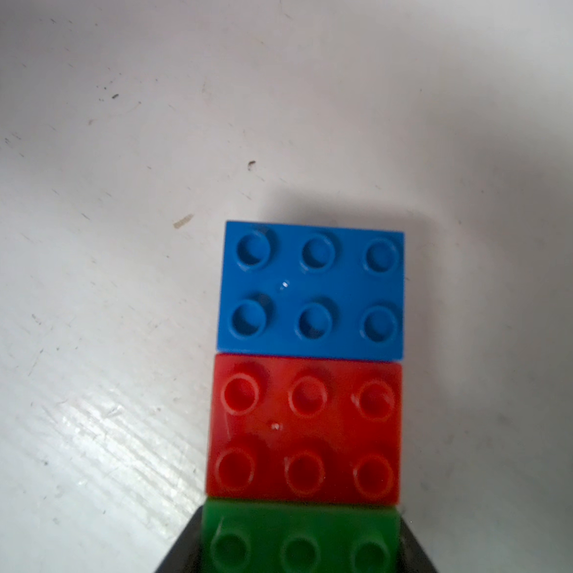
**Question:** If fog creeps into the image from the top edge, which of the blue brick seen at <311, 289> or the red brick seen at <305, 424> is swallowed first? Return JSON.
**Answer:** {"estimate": "the blue brick"}

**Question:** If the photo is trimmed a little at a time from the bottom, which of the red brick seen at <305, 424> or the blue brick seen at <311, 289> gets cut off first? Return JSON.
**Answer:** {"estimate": "the red brick"}

